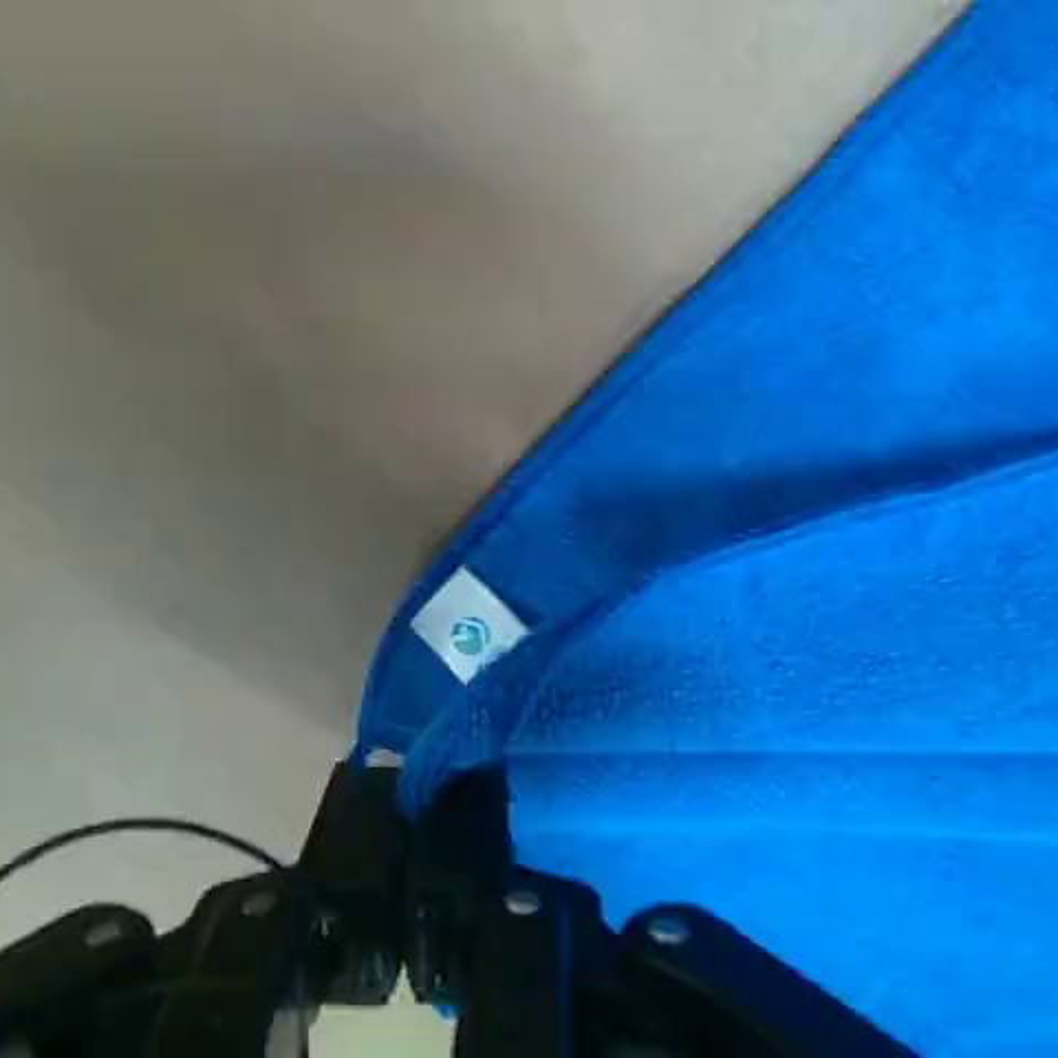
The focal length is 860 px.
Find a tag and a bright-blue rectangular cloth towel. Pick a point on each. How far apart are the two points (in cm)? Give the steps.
Tag: pixel (463, 622), depth: about 20.7 cm
Bright-blue rectangular cloth towel: pixel (832, 563), depth: about 19.9 cm
Difference across the image: about 8.7 cm
Depth difference = 20.7 - 19.9 = 0.8 cm
Total distance = sqrt(difference across the image^2 + depth difference^2) = sqrt(8.7^2 + 0.8^2) = 8.7 cm
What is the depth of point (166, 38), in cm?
15.1
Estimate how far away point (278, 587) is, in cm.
21.0
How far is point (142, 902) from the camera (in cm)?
27.6
